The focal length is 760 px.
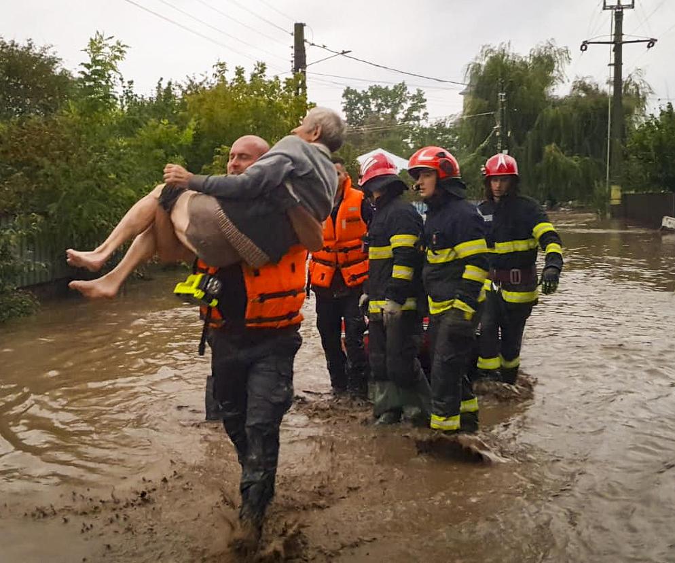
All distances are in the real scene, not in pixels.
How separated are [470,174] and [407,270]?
32.2 m

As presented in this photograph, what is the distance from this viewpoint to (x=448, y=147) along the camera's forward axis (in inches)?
3002

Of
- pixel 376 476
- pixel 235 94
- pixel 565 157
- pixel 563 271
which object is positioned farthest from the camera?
pixel 565 157

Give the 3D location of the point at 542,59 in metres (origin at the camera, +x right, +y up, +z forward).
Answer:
(10.43, 11.30, 38.62)

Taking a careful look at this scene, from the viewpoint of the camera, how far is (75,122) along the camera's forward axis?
11.8 metres

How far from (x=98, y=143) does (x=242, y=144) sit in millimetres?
9049

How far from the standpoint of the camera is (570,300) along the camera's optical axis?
37.2 feet

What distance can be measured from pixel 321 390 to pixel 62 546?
3273 millimetres

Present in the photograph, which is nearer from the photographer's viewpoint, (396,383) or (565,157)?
(396,383)

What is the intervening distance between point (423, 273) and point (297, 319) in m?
1.74

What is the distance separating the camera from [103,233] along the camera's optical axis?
11.9 meters

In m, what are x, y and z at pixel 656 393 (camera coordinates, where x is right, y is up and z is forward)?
(2.61, -0.91, 6.21)

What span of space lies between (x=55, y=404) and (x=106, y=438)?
1125 mm

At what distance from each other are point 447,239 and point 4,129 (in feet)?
27.8

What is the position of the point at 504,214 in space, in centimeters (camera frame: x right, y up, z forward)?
(143, 57, 648)

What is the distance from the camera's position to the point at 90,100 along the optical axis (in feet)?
40.7

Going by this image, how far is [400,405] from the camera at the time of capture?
224 inches

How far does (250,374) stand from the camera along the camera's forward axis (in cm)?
368

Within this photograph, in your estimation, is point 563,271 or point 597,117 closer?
point 563,271

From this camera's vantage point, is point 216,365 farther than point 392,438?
No

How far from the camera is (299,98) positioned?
1922 cm

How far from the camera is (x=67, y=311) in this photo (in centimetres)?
1085

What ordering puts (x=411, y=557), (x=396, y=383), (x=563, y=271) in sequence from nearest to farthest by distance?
(x=411, y=557)
(x=396, y=383)
(x=563, y=271)
